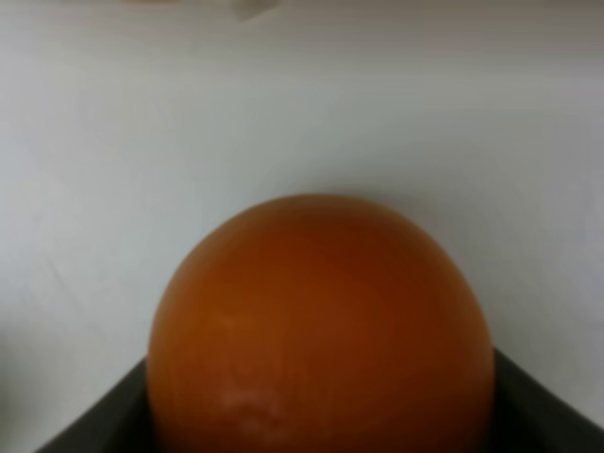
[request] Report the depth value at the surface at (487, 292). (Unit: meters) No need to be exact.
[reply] Roughly 0.15 m from the viewpoint.
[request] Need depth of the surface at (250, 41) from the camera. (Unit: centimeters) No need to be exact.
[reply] Maybe 15 cm.
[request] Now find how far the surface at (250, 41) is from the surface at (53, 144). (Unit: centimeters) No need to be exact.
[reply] 6 cm or so.
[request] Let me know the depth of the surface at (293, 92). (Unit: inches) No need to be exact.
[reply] Roughly 6 in.
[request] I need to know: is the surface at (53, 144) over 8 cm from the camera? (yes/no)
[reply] Yes.
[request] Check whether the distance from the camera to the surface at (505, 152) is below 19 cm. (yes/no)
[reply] Yes.
